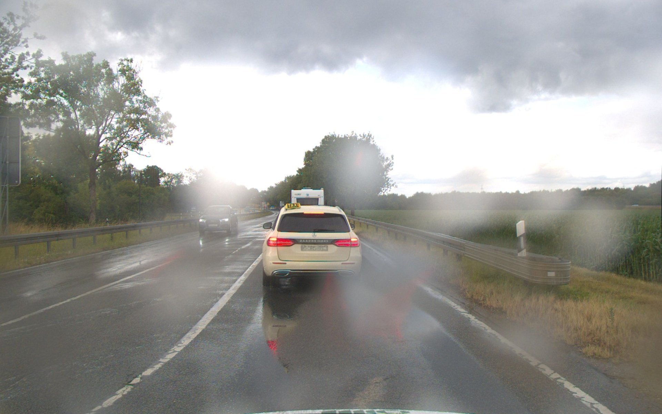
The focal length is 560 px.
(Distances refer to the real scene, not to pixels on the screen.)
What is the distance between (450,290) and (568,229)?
47.8 ft

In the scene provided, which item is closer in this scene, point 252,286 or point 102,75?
point 252,286

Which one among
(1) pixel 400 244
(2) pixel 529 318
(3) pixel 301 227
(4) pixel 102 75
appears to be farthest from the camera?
(4) pixel 102 75

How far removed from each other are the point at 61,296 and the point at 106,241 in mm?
16560

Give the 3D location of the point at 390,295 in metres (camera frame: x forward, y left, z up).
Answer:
(9.61, -0.94, -1.51)

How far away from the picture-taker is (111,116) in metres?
36.9

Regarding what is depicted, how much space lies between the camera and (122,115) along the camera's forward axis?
121 feet

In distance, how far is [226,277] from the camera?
1175 cm

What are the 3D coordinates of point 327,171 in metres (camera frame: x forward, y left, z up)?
(74.38, 1.23, 4.13)

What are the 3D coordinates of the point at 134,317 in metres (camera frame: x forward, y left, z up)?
(7.61, 2.76, -1.48)

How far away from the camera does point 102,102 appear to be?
37.9m

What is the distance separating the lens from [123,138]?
114 ft

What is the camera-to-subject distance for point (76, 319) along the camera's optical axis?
7.50m

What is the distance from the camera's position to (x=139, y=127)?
34.9m

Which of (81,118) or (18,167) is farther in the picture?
(81,118)

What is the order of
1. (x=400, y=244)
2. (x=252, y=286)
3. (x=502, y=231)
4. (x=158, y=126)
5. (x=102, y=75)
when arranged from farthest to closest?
(x=158, y=126) → (x=102, y=75) → (x=502, y=231) → (x=400, y=244) → (x=252, y=286)

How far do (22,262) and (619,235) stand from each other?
19.1 metres

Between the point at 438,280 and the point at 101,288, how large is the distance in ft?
21.3

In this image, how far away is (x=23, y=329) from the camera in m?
6.94

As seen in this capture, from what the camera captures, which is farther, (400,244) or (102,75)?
(102,75)

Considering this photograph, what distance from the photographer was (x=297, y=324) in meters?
9.29

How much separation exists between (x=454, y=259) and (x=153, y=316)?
7.89 m

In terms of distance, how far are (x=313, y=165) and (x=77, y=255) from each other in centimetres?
5973
